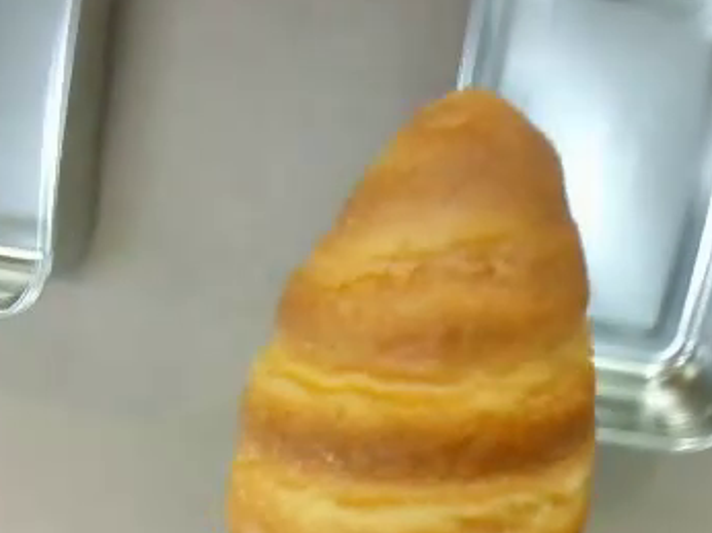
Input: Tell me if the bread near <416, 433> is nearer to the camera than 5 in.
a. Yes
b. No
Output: a
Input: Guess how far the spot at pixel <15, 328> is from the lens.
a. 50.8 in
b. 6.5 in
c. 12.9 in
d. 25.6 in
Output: c
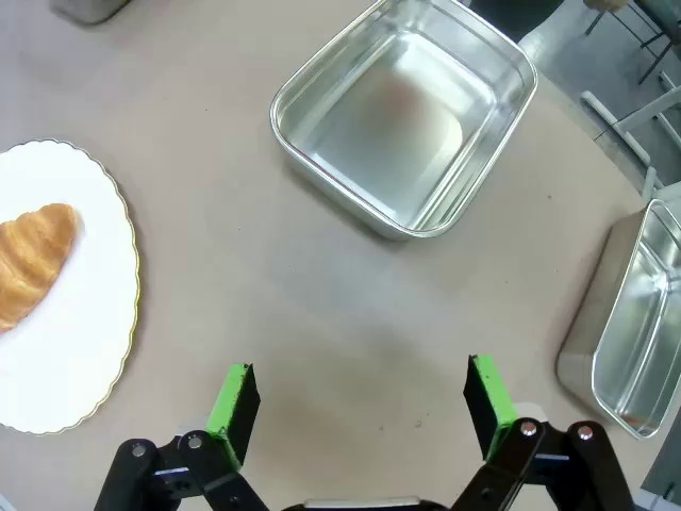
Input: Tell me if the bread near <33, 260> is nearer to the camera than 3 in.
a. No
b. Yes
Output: a
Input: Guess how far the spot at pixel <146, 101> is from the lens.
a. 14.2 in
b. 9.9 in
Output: b
